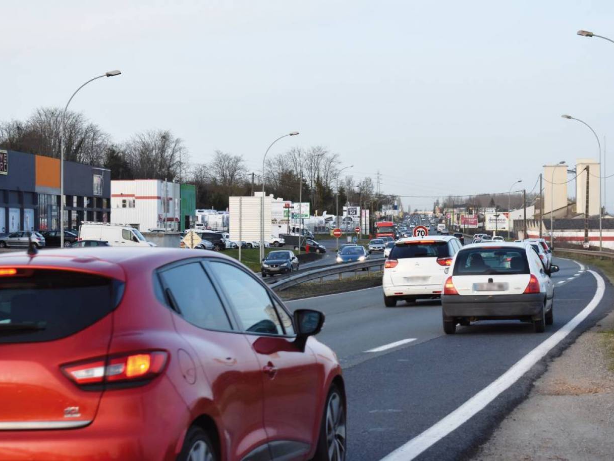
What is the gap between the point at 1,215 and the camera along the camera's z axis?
68702 mm

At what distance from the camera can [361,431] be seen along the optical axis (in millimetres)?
7854

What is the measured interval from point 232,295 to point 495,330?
485 inches

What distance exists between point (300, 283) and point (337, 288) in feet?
5.28

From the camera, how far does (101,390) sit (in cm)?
381

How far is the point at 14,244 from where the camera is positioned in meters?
66.3

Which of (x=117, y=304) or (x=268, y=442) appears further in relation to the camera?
(x=268, y=442)

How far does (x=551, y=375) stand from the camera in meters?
11.0

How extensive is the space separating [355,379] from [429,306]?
13.3 metres

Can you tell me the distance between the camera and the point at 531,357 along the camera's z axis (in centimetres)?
1268

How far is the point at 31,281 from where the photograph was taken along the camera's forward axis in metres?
4.16

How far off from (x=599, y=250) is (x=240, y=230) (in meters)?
31.5

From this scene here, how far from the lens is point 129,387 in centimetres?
383

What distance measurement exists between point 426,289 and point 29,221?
55.6m

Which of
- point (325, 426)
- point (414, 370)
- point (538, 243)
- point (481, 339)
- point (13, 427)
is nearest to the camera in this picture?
point (13, 427)

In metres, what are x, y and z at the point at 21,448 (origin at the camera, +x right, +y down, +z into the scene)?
(-1.12, 0.85, 3.74)

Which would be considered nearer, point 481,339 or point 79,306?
point 79,306

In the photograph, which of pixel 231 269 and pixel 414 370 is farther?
pixel 414 370

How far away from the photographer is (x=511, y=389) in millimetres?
9956

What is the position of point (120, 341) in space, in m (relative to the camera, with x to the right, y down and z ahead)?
(-0.77, 0.46, 3.93)

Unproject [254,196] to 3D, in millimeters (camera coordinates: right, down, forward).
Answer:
(-3932, -2535, 71247)

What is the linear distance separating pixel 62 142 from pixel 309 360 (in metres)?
40.1

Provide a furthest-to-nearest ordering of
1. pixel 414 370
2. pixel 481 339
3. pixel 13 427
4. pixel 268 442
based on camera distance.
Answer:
pixel 481 339 → pixel 414 370 → pixel 268 442 → pixel 13 427
